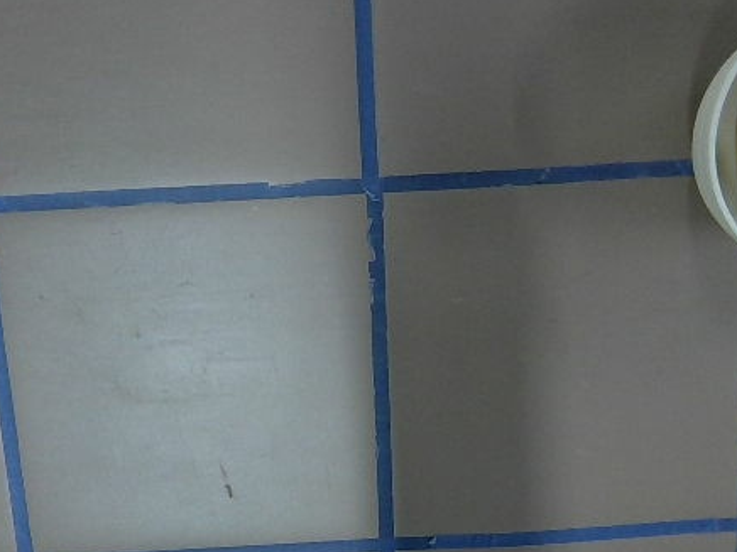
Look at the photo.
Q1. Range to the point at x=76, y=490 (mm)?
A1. The camera is 501 millimeters from the point at x=76, y=490.

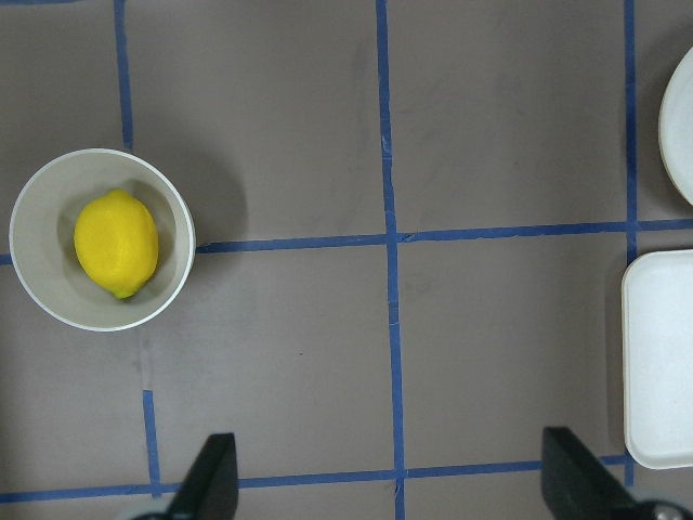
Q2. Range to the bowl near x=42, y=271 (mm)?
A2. The camera is 433 millimeters from the bowl near x=42, y=271.

